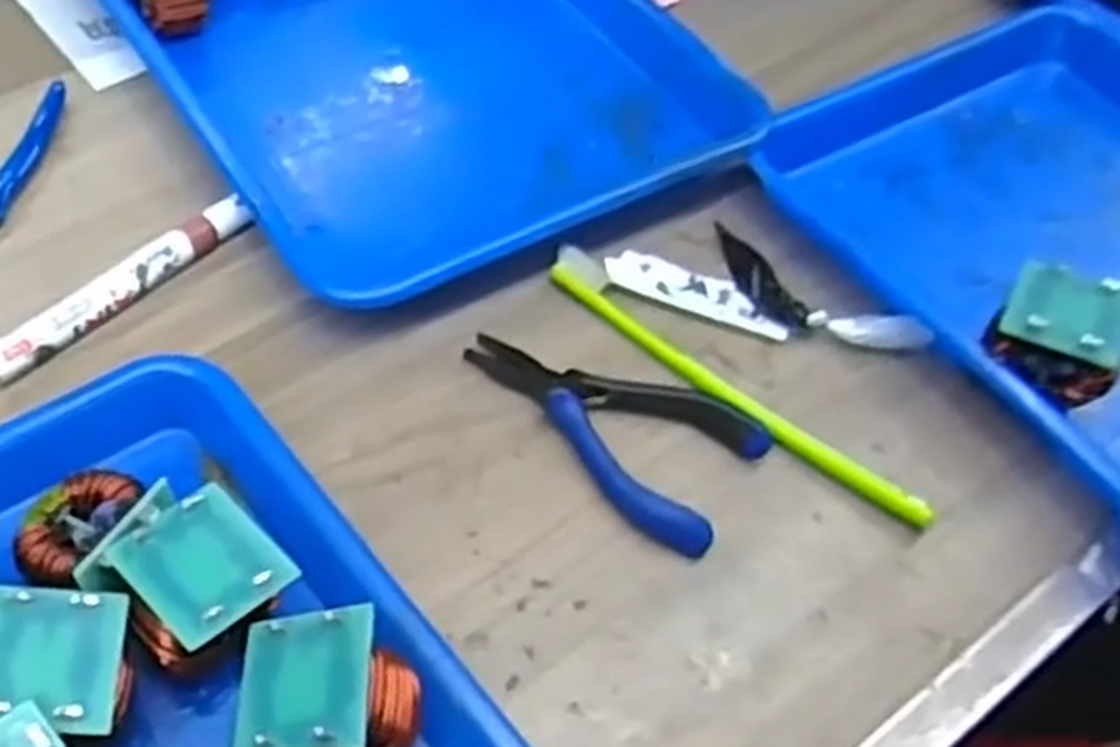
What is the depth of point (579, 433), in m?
0.471
